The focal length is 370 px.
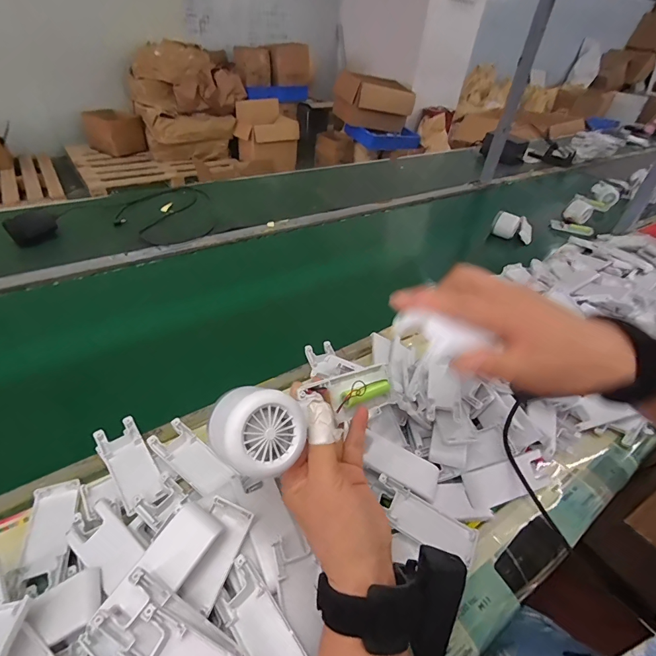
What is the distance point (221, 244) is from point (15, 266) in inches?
15.11

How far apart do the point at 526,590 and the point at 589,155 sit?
1726 mm

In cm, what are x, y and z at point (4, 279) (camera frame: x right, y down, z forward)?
(-55.9, -8.4, 64.5)

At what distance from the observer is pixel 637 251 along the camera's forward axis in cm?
84.4

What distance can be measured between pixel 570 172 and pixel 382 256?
0.925 metres

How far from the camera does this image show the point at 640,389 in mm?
240

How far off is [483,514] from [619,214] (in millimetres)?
1227

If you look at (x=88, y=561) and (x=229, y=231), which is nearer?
(x=88, y=561)

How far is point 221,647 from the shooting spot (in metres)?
0.269

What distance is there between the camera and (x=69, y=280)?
66.3 centimetres

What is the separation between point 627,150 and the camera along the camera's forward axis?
1755 millimetres

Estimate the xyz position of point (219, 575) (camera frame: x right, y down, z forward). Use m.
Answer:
(-0.089, 0.205, 0.308)

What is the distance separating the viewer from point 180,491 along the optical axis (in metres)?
0.360

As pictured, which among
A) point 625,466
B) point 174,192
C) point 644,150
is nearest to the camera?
point 625,466

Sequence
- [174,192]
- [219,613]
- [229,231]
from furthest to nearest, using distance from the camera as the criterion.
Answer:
[174,192], [229,231], [219,613]

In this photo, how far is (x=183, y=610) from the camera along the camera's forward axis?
27.1 cm

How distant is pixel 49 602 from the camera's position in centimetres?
28.3

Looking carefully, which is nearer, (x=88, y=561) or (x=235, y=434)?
(x=235, y=434)

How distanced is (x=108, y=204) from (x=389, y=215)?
0.704 meters

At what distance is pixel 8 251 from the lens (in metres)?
0.729

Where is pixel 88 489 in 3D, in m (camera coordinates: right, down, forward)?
(-0.234, 0.159, 0.366)

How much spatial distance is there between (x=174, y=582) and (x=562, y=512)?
15.11 inches
